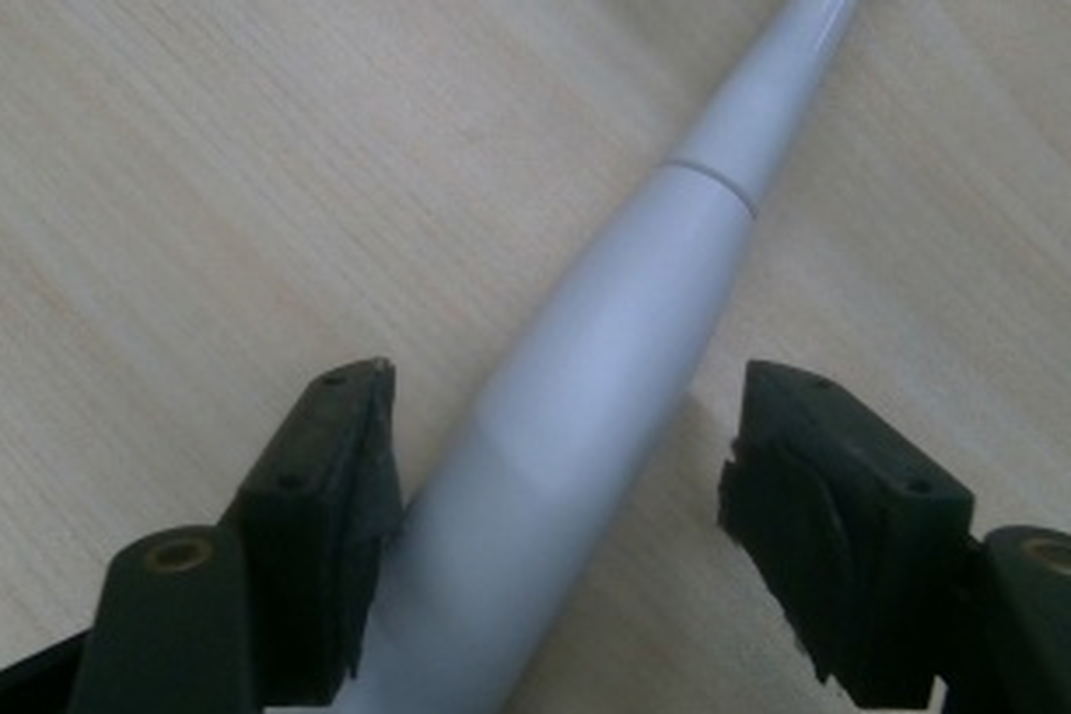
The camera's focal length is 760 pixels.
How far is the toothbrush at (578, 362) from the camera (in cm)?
11.3
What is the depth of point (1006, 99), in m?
0.129
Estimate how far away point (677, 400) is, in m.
0.118
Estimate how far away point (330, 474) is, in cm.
7.0
